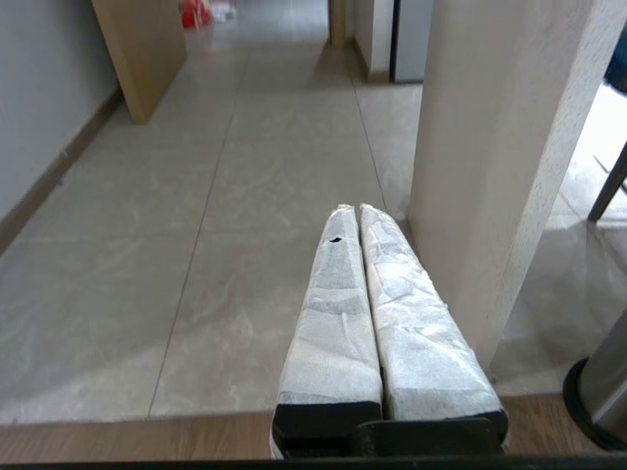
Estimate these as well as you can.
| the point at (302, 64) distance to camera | 100.2 inches |
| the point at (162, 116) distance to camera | 81.3 inches |
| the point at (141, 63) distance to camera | 78.2 inches |
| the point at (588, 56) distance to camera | 17.7 inches |
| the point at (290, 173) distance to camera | 63.7 inches |
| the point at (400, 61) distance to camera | 85.3 inches |
